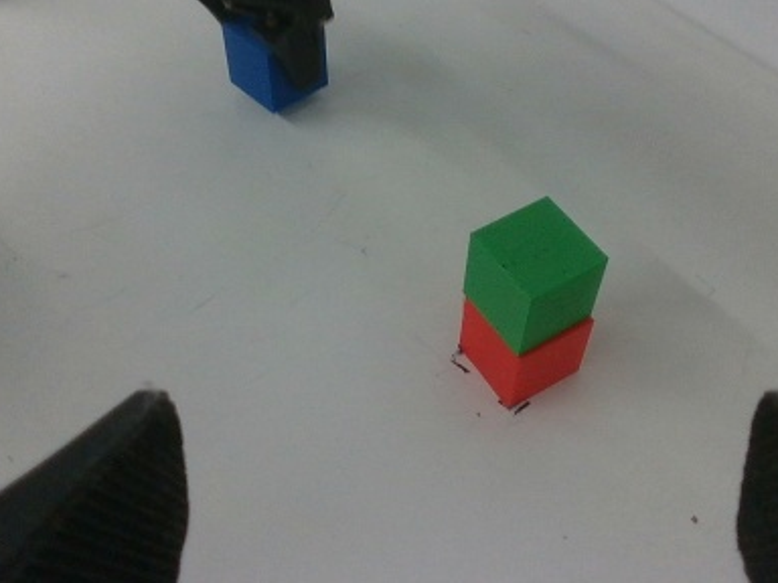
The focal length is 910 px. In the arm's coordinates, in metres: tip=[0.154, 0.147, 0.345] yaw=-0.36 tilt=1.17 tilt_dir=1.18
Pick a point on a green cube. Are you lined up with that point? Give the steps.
Green cube: pixel (535, 270)
Spot straight below the gripper: below the image
Offset right in the image: about 0.065 m
Offset up in the image: about 0.241 m
Image right, in the arm's axes = (cos(yaw), sin(yaw)) = (cos(-0.36), sin(-0.36)) = (0.936, -0.352)
Image up, in the arm's axes = (-sin(yaw), cos(yaw)) = (0.352, 0.936)
Move = offset right * image right + offset up * image up = 0.065 * (0.936, -0.352) + 0.241 * (0.352, 0.936) = (0.146, 0.203) m
New position = tip + move = (0.154, 0.147) + (0.146, 0.203) = (0.300, 0.350) m
Distance to move = sqrt(0.146^2 + 0.203^2) = 0.250 m
Lined up (within 0.02 m)? 0.250 >= 0.02, so no
